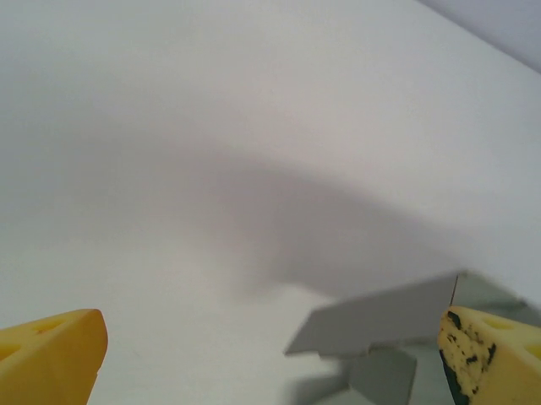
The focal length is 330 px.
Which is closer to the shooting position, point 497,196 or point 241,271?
point 241,271

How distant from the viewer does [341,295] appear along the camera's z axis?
0.259 meters

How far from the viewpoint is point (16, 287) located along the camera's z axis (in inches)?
6.52

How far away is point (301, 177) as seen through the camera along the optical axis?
27.1 centimetres

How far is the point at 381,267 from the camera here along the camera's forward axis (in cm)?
28.8

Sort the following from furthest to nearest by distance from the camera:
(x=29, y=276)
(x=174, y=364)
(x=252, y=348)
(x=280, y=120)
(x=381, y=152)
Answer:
(x=381, y=152) > (x=280, y=120) > (x=252, y=348) > (x=174, y=364) > (x=29, y=276)

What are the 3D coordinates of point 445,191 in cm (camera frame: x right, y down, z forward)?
(19.7, -1.3, 36.4)

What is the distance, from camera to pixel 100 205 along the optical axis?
0.194 meters

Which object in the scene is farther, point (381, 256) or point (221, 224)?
point (381, 256)

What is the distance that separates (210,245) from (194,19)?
181 mm

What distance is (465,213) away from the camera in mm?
371

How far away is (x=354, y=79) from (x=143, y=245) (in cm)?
26.3

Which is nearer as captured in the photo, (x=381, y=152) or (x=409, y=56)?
(x=381, y=152)

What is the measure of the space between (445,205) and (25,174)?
0.372m

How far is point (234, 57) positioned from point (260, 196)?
4.67 inches

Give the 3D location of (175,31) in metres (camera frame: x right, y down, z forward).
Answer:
(-0.070, -0.130, 0.250)

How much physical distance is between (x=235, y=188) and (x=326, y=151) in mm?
98

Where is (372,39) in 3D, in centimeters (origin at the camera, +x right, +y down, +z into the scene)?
(11.9, -18.6, 37.4)

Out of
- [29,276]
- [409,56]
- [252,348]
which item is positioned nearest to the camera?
[29,276]

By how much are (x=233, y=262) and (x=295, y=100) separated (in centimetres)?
15.4

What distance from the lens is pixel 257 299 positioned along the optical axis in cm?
22.5

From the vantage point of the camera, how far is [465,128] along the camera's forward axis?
1.378ft

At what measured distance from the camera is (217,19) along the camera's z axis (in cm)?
27.3
